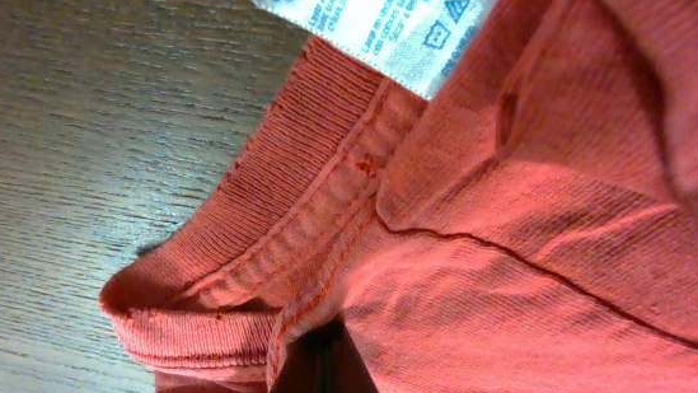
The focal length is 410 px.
Which is closer: point (565,361), point (48,266)? point (565,361)
Point (364,347): how much farther than point (219,88)? approx. 21 mm
I'd like the distance from the camera to point (219,104). approx. 75 mm
